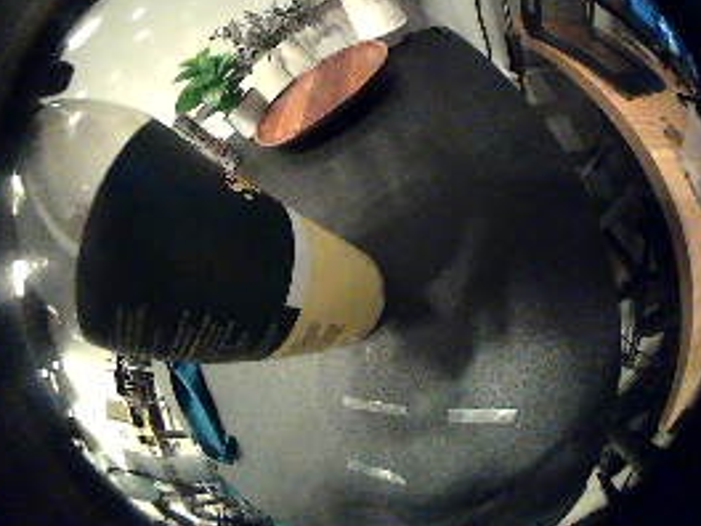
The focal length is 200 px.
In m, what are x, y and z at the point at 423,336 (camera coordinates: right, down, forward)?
(0.047, 0.050, 0.126)

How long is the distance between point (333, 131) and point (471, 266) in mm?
241

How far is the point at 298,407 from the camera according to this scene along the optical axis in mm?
162

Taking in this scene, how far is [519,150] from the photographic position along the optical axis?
0.109 m

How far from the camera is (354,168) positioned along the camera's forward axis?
7.68 inches

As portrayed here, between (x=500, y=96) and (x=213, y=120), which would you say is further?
(x=213, y=120)

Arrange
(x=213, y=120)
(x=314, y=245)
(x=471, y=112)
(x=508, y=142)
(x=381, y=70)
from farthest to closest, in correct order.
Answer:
(x=213, y=120) > (x=381, y=70) > (x=471, y=112) > (x=508, y=142) > (x=314, y=245)

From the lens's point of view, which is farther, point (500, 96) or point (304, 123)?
point (304, 123)

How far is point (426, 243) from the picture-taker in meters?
0.139

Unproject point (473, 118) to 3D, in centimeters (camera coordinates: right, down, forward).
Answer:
(11.6, -13.5, 13.5)

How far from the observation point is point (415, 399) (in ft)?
0.384

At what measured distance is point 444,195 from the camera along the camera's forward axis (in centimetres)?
13.8

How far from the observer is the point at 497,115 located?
0.122 meters

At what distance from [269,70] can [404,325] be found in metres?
0.577

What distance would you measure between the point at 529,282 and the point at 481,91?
20.3cm

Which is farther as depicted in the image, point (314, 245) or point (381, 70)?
point (381, 70)

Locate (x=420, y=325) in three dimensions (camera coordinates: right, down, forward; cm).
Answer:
(4.6, 4.3, 12.8)

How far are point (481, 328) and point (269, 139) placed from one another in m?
0.339

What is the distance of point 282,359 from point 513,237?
220 mm

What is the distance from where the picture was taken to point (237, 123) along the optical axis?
12.51 inches

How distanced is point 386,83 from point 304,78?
7.73 inches

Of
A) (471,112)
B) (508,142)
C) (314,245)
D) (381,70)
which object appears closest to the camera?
(314,245)

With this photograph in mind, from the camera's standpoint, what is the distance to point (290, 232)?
0.073m
